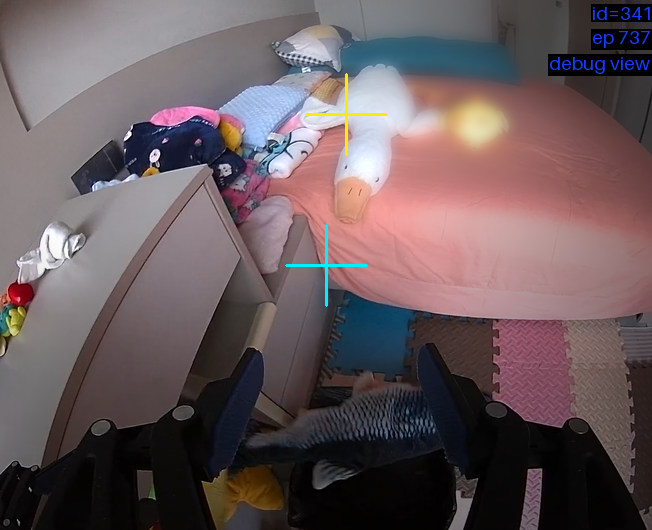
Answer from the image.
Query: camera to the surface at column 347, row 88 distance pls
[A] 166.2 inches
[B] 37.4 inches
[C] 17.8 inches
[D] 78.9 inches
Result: B
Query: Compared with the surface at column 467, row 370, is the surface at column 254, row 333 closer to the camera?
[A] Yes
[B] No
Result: A
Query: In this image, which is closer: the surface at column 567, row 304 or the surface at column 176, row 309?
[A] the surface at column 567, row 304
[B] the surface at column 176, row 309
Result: B
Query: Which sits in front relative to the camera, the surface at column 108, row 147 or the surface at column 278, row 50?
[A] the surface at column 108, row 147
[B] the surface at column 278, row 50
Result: A
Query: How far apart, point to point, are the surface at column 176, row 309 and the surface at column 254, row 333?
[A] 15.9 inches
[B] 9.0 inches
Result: B
